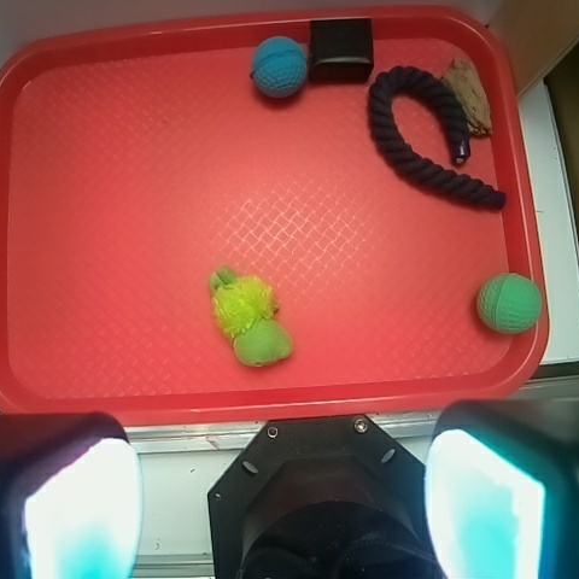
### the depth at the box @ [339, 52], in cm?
That's 29.4cm.

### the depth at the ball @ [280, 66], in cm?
That's 28.6cm.

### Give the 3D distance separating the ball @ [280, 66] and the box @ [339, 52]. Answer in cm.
About 4.9cm.

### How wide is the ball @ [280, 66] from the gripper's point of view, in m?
Looks like 0.041m.

